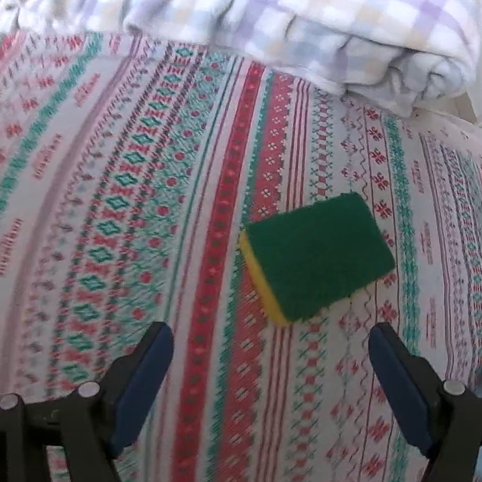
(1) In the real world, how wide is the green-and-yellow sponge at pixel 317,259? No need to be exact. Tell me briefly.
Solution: The green-and-yellow sponge at pixel 317,259: about 0.06 m.
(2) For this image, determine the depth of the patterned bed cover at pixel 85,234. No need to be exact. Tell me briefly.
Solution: Close to 0.16 m.
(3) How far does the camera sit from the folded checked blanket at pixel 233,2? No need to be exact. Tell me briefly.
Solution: About 0.17 m from the camera.
